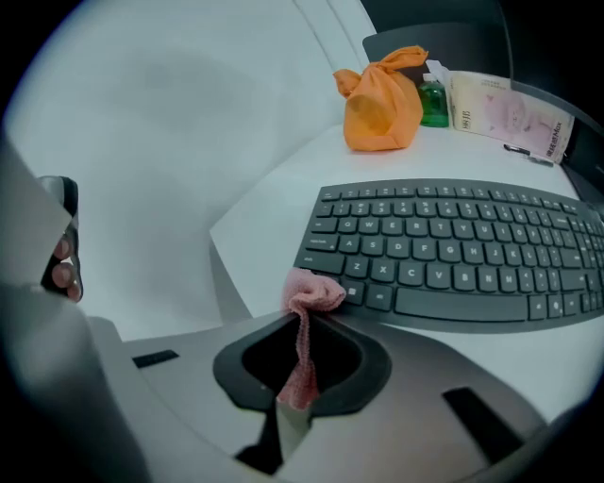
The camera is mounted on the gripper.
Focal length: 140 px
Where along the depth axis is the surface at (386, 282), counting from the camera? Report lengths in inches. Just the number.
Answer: 3.4
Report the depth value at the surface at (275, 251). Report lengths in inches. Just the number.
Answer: 7.1
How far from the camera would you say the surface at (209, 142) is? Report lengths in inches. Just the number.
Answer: 11.4
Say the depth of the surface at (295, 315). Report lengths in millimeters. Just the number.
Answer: 94
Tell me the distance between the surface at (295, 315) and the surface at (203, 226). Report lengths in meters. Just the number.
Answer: 0.385
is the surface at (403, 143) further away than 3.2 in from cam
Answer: yes
